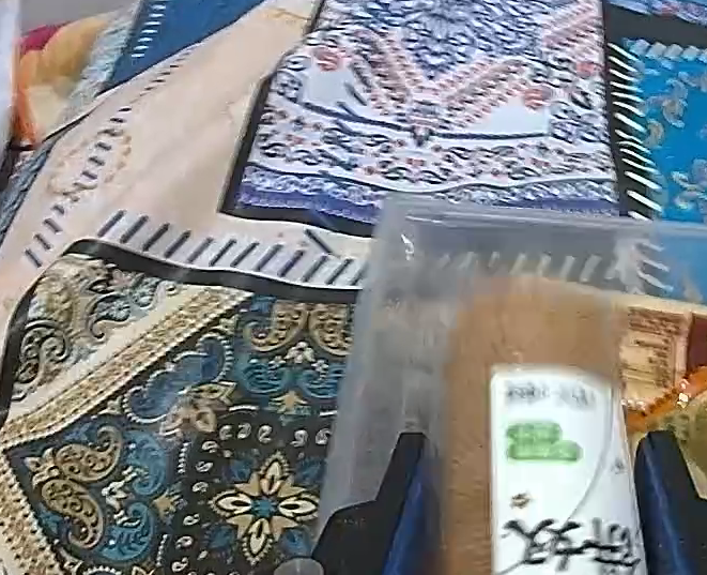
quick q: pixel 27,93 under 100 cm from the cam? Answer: yes
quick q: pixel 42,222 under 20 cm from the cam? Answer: no
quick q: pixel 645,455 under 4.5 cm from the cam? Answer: no
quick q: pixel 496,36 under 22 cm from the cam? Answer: no
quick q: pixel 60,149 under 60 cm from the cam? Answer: yes
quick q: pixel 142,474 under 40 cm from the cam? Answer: yes
